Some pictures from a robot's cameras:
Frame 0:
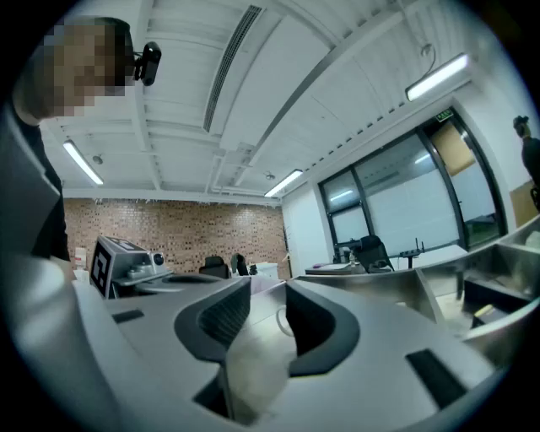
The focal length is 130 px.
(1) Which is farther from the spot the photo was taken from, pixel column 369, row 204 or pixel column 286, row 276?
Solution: pixel column 286, row 276
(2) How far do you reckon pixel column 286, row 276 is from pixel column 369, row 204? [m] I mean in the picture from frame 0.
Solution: 3.0
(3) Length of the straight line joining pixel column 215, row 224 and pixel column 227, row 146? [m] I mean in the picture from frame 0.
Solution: 2.1
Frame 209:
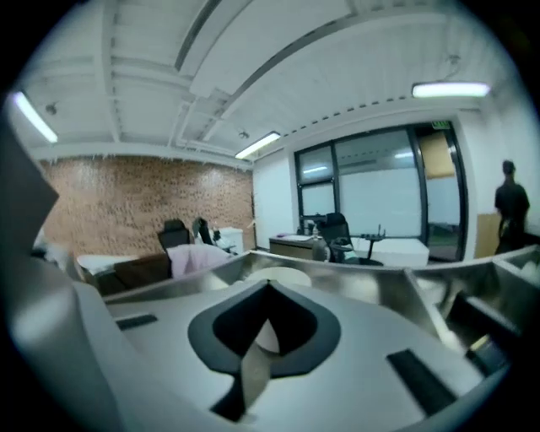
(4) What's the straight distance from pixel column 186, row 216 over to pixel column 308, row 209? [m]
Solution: 2.9
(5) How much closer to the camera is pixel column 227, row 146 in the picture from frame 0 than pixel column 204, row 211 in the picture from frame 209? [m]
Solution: 1.4
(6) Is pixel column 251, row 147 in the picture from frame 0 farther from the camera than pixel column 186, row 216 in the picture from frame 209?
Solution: no
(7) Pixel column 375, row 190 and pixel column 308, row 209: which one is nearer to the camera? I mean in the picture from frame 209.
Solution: pixel column 375, row 190
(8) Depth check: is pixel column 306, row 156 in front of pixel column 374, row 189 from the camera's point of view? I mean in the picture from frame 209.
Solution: no
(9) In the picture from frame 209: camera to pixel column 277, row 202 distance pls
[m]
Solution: 3.3
